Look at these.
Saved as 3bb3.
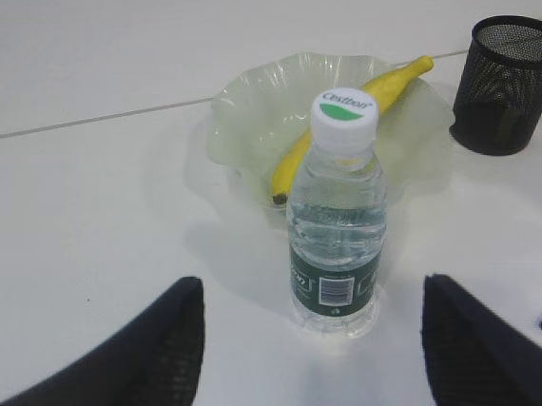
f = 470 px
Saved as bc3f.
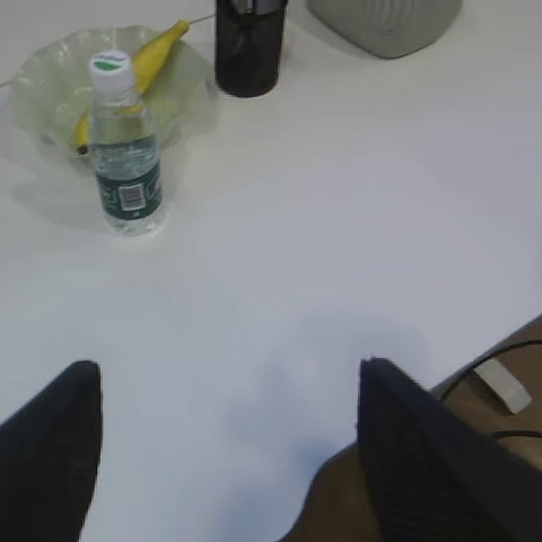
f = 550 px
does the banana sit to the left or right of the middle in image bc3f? Left
